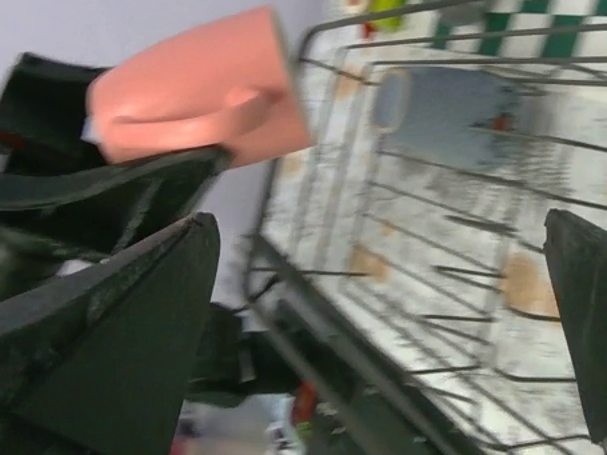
Operator: Which half of the picture (right or left) would you mask so that the mug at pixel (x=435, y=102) disappears?
Robot: right
Operator: In a left-to-right mirrored copy of this picture, which half holds the mug: left or right?
Robot: left
